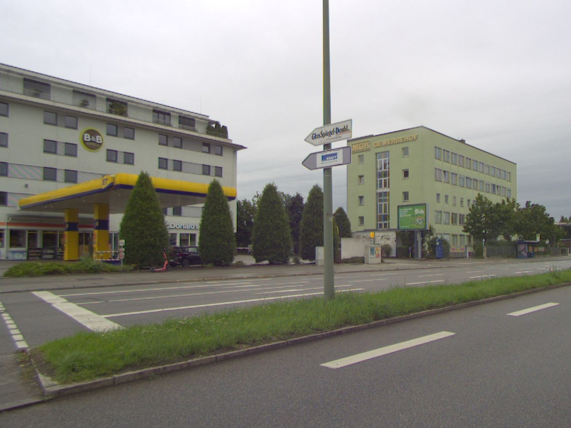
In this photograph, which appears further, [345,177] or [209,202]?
[345,177]

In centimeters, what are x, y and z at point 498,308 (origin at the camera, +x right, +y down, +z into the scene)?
(476, 203, 947)

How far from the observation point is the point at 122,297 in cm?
1240

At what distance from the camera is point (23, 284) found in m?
16.9

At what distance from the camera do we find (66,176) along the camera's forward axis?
48441 millimetres

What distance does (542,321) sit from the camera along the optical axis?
807 cm

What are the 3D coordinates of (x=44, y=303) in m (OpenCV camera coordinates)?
(-5.86, 2.13, 11.31)

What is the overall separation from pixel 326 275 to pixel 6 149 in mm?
45980

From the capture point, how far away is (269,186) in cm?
3320

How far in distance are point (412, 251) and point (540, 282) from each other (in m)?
36.1

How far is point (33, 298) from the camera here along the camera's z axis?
12471 mm

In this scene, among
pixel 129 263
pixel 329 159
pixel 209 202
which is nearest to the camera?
pixel 329 159

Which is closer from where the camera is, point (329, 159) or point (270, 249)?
point (329, 159)

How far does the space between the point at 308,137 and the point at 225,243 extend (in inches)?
827

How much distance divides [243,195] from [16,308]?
63754 mm

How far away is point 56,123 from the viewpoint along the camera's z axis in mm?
47943

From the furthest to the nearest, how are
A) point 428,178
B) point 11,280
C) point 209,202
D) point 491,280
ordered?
point 428,178, point 209,202, point 11,280, point 491,280

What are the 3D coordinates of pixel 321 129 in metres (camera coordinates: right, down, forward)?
(0.71, -1.55, 8.53)

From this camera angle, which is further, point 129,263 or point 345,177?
point 345,177

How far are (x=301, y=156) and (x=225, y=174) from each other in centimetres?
5387

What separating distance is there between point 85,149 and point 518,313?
1936 inches

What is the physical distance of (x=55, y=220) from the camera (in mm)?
47249

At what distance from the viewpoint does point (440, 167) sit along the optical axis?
2748 inches
